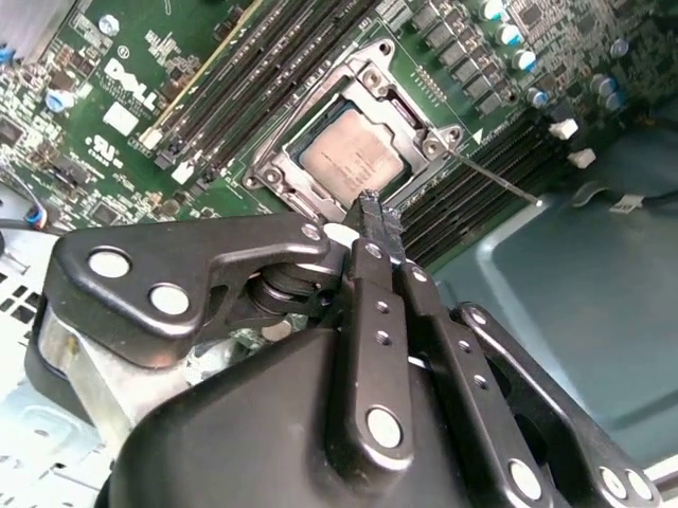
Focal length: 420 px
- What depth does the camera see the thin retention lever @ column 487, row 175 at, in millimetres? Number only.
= 222
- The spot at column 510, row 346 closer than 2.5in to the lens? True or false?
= false
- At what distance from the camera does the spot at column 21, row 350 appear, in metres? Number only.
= 0.237
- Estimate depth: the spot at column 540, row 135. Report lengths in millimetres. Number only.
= 216
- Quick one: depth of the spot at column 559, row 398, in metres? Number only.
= 0.096
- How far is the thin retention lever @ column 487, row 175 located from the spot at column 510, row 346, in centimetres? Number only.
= 13.6
